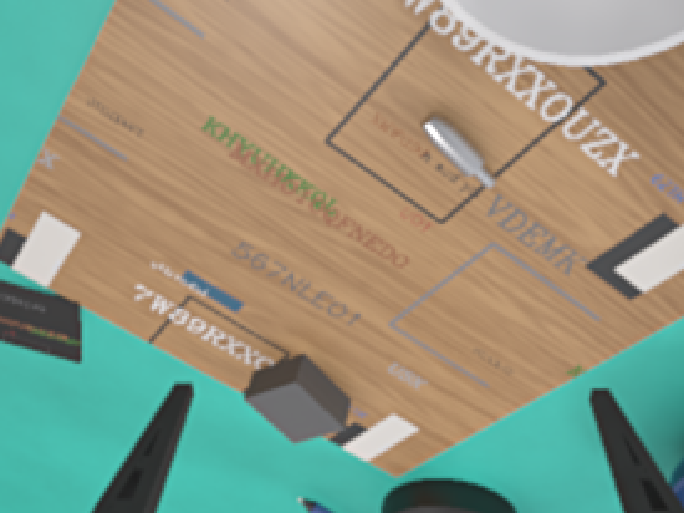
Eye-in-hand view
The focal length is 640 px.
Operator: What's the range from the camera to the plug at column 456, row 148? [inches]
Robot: The plug at column 456, row 148 sits 9.1 inches from the camera.
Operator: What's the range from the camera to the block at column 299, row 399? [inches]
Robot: The block at column 299, row 399 sits 13.4 inches from the camera.
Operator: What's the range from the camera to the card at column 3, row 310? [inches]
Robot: The card at column 3, row 310 sits 14.2 inches from the camera.
